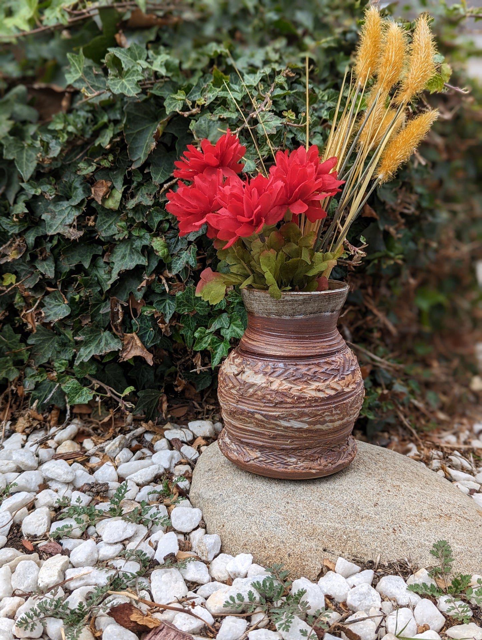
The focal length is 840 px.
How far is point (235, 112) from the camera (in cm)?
96.4
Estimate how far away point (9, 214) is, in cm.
105.0
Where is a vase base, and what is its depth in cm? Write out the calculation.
Position in the image: (288, 459)
Endpoints: (222, 454), (351, 461)
Size in the image = sqrt((351 - 222)^2 + (461 - 454)^2) = 129 px
True size ≈ 12.8 cm
Distance from the camera = focal length * true size / size in the image = 840 * 12.8 / 129 = 83.3 cm
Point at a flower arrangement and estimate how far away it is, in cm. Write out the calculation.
Position in the image: (305, 183)
Endpoints: (197, 288), (435, 50)
Size in the image = sqrt((435 - 197)^2 + (288 - 50)^2) = 337 px
True size ≈ 33.5 cm
Distance from the camera = focal length * true size / size in the image = 840 * 33.5 / 337 = 83.5 cm
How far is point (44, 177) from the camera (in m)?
1.048
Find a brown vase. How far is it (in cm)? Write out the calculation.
Position in the image: (291, 388)
Endpoints: (285, 476), (298, 292)
Size in the image = sqrt((298 - 285)^2 + (476 - 292)^2) = 184 px
True size ≈ 18.3 cm
Distance from the camera = focal length * true size / size in the image = 840 * 18.3 / 184 = 83.5 cm
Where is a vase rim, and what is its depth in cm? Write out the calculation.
Position in the image: (296, 301)
Endpoints: (245, 304), (345, 299)
Size in the image = sqrt((345 - 245)^2 + (304 - 299)^2) = 100 px
True size ≈ 9.8 cm
Distance from the camera = focal length * true size / size in the image = 840 * 9.8 / 100 = 82.3 cm
